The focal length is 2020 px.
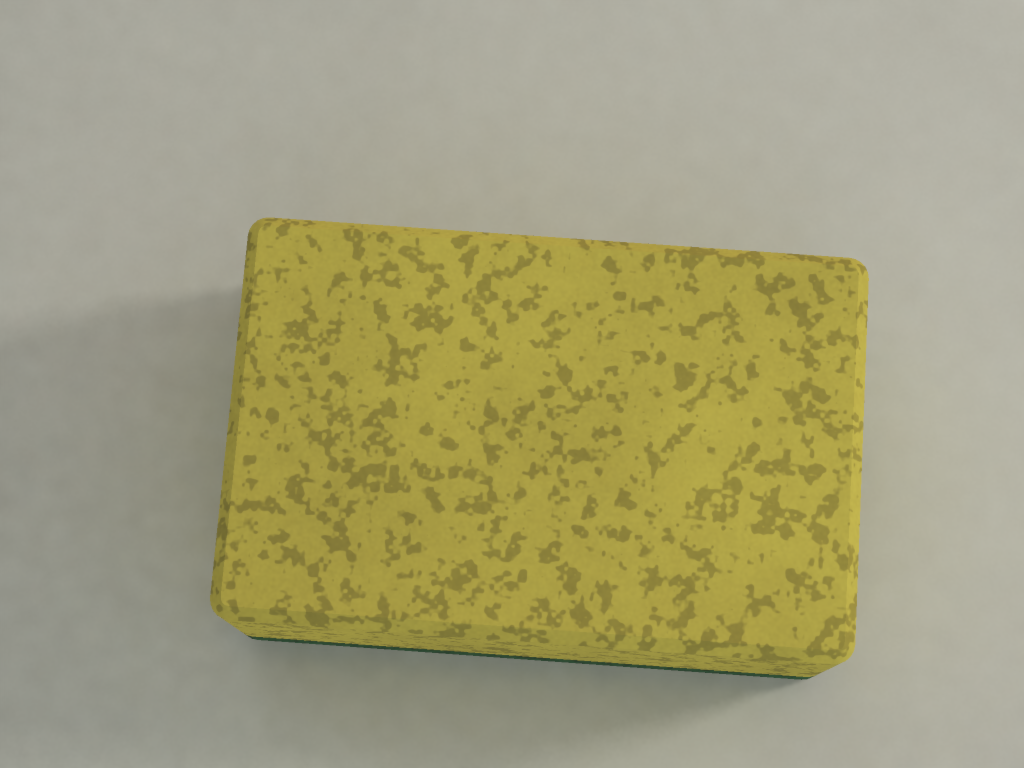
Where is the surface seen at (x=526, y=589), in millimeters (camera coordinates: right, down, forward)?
(2, 33, 323)

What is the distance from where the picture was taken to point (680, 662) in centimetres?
34.1

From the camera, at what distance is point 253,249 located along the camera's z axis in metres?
0.335

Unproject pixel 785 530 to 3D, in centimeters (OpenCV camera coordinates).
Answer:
(4.4, 2.4, 32.5)

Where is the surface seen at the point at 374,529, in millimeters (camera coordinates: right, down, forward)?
(-22, 23, 325)

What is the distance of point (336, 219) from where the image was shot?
0.377 meters

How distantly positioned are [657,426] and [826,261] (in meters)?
0.040

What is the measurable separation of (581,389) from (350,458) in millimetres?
39

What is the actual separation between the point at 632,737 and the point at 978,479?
0.078 metres

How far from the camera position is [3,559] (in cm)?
36.4

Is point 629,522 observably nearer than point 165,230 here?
Yes

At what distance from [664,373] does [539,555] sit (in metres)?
0.036

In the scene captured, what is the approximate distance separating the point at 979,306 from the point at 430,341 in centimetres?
10.8

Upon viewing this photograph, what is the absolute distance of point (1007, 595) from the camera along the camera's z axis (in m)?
0.362

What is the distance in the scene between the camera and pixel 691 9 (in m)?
0.386

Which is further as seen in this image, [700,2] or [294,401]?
[700,2]

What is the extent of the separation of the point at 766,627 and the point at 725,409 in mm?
36

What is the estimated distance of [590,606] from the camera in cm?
32.2

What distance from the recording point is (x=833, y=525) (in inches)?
12.78

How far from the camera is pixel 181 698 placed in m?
0.359
